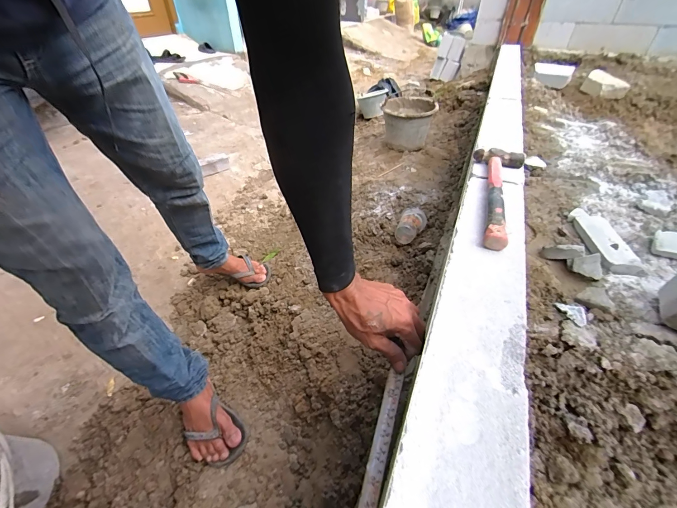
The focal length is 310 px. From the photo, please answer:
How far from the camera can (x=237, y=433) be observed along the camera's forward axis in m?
0.668

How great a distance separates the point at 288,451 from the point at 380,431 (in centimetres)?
35.5

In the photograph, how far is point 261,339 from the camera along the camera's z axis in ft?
2.835

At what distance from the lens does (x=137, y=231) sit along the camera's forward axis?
1288 mm

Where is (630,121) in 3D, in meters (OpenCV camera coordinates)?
(1.663, -0.757, 1.779)

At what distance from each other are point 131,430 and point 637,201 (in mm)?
1497

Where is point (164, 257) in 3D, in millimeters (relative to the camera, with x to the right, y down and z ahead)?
(-669, 15, 1202)

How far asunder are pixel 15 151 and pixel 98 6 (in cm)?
22.5

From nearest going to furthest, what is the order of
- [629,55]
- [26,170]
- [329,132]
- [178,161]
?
[329,132], [26,170], [178,161], [629,55]

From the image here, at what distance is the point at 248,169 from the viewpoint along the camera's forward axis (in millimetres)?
1655

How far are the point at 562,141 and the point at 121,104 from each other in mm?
1436

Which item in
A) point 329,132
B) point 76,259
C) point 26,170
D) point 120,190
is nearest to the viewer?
point 329,132

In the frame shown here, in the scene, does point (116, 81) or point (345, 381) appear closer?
point (116, 81)

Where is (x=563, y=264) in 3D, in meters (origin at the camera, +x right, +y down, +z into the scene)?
(0.550, 0.026, 0.764)

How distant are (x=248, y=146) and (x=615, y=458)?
1.870 m

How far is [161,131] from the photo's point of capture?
573 millimetres

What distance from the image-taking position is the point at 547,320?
2.162ft

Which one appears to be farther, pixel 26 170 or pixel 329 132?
pixel 26 170

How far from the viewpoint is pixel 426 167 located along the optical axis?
54.24 inches

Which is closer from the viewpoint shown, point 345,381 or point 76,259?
point 76,259

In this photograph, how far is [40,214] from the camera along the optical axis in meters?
0.393

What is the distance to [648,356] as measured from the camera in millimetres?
566

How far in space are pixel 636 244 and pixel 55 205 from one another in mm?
1188
